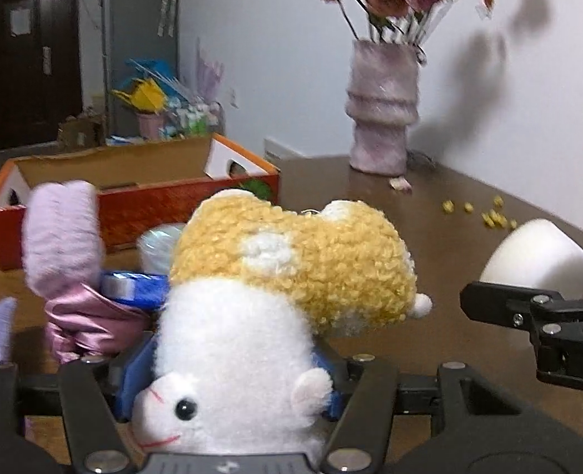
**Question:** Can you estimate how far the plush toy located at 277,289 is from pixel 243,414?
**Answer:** 4.4 cm.

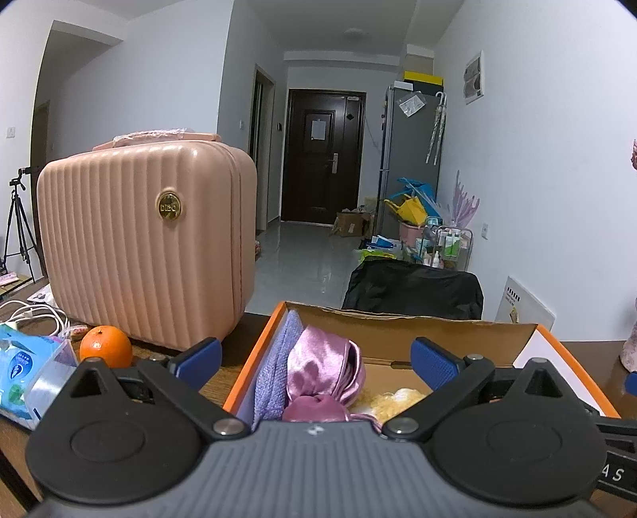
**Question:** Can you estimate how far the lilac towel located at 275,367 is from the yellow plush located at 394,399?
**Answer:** 9.7 cm.

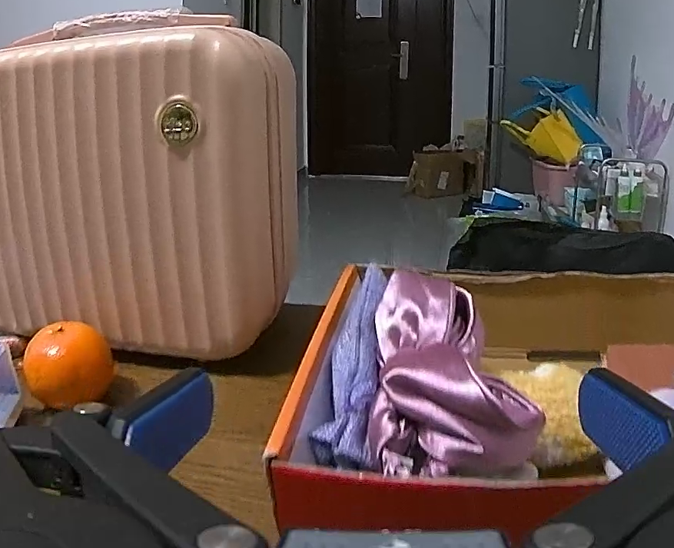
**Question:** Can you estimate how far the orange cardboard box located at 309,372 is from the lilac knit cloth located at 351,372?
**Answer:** 2.0 cm.

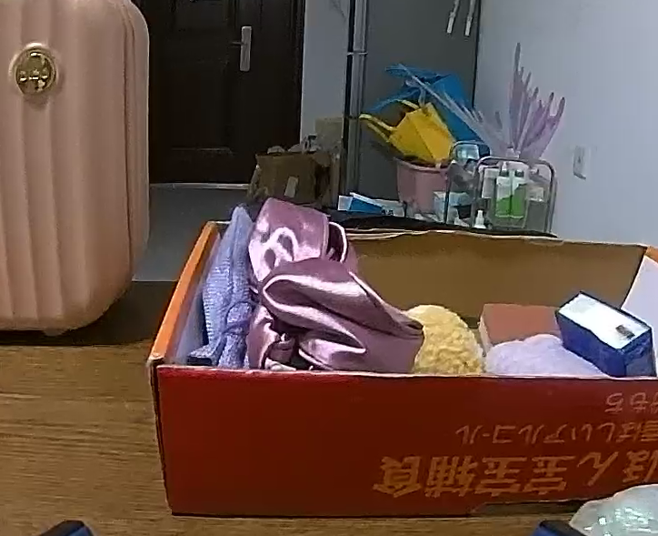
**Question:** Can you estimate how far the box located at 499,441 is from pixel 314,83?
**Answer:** 455.0 cm.

